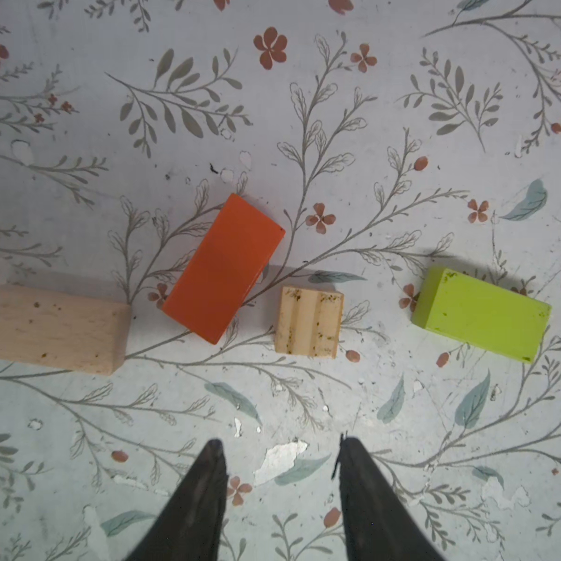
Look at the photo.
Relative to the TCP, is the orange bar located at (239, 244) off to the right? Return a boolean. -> False
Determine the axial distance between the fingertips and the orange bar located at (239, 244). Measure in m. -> 0.074 metres
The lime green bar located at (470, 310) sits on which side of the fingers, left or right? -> Right
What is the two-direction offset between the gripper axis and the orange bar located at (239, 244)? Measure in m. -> Left by 0.020 metres, then up by 0.036 metres
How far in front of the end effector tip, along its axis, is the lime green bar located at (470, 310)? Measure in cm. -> 6.8 centimetres
